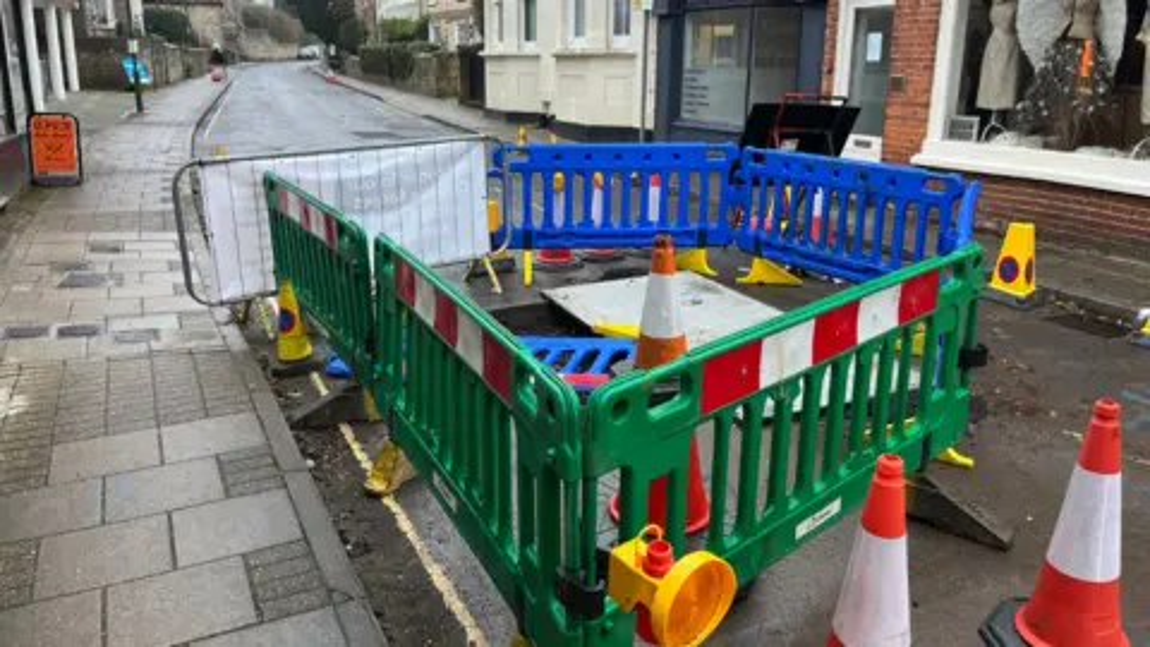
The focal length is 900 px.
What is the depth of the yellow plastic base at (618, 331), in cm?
606.8
